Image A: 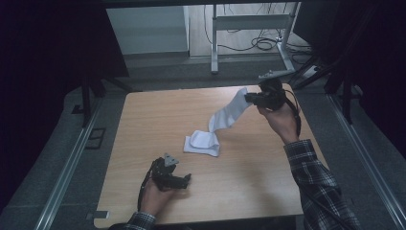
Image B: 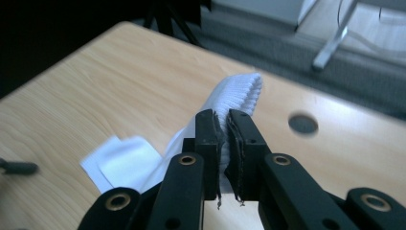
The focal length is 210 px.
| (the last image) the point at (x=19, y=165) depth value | 317 mm |
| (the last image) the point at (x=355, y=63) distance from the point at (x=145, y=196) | 1713 mm |
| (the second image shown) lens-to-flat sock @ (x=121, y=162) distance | 327 mm |
